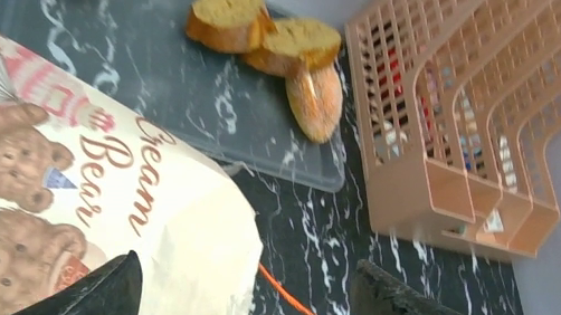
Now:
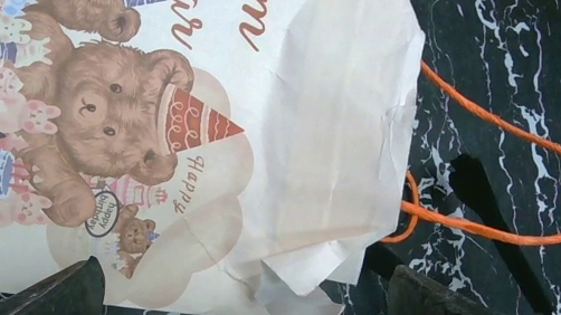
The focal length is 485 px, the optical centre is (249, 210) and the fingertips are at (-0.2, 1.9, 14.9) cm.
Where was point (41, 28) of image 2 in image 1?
out of view
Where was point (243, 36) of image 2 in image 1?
[130, 224]
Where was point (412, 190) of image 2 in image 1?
out of view
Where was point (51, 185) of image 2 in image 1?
out of view
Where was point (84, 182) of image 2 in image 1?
out of view
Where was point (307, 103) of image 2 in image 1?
[173, 282]
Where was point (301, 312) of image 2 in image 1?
out of view
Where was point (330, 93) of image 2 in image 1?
[191, 276]
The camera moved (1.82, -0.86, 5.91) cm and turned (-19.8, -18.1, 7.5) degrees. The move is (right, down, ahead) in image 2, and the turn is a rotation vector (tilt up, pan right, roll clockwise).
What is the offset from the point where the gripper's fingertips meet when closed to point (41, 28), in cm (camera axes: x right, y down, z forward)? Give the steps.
Match in image 1: out of view, so can't triangulate
Estimated depth ~ 19.1 cm
Right of the camera = (x - centre x) * depth / focal length = (41 - 249) * 19.1 / 485 = -8.2 cm
Down from the camera = (y - centre y) * depth / focal length = (28 - 210) * 19.1 / 485 = -7.2 cm
Offset = (right, down, depth) - fingertips = (-8.2, -7.2, 19.1) - (-0.2, 1.9, 14.9) = (-8.0, -9.1, 4.2) cm
If I closed now, would that point be between the fingertips? no
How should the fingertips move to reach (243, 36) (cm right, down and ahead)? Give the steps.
Match in image 1: (130, 224)
Lens distortion: small
Corrected for the turn = (130, 224) rotated by (19.8, 18.1, -7.5) degrees = (276, 58)
Disparity in x = 276 - 243 = 33 px
Pixels from centre = 276 - 249 = 27 px
Depth = (focal length * move right - pixels from centre * move ahead) / disparity = (485 * 1.82 - 27 * 5.91) / 33 = (882.7 - 159.57) / 33 = 723.13 / 33 = 21.9 cm
Right of the camera = (x - centre x) * depth / focal length = (243 - 249) * 21.9 / 485 = -0.3 cm
Down from the camera = (y - centre y) * depth / focal length = (36 - 210) * 21.9 / 485 = -7.9 cm
Offset = (right, down, depth) - fingertips = (-0.3, -7.9, 21.9) - (-0.2, 1.9, 14.9) = (-0.1, -9.8, 7.0) cm
If I closed now, would that point be between the fingertips? no
